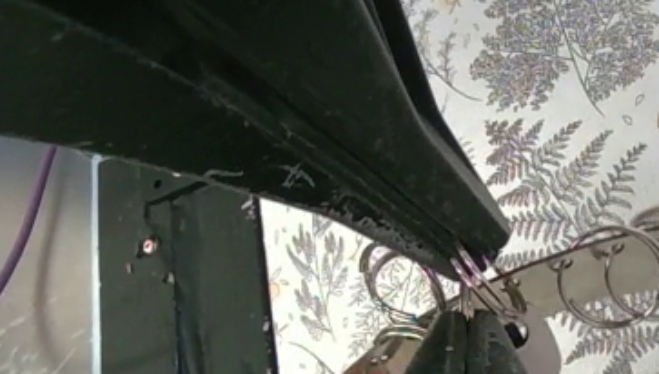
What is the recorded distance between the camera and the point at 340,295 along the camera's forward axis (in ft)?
1.431

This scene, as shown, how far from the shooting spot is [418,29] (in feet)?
1.560

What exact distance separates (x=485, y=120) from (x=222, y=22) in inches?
13.49

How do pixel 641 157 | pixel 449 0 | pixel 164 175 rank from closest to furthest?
pixel 641 157
pixel 449 0
pixel 164 175

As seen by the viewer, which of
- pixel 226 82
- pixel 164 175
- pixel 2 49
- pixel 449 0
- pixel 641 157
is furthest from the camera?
pixel 164 175

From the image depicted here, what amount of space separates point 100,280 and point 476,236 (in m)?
0.428

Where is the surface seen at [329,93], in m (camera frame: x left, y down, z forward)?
(-0.001, -0.013, 0.114)

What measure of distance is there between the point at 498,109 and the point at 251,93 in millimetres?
330

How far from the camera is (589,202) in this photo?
1.238 ft

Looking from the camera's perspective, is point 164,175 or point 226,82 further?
point 164,175

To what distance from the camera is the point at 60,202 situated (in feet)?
1.924

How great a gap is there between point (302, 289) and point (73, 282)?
0.180m

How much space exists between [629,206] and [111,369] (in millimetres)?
324

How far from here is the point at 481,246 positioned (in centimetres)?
14.9

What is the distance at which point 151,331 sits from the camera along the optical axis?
49.5cm

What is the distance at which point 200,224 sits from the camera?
1.669 feet

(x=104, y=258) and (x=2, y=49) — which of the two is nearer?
(x=2, y=49)

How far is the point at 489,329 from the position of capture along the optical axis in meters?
0.125

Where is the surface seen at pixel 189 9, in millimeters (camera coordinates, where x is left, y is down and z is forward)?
(16, -21, 99)

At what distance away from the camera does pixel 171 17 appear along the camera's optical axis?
0.332 feet

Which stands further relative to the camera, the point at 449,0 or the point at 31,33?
the point at 449,0

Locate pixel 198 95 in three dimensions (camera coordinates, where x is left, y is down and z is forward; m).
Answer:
(0.016, -0.012, 0.108)

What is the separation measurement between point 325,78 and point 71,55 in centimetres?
3.3
